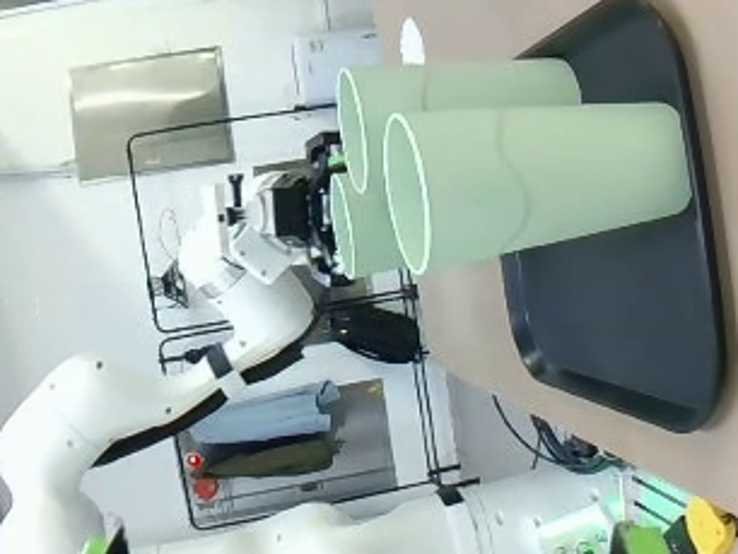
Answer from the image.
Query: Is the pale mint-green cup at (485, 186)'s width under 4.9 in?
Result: Yes
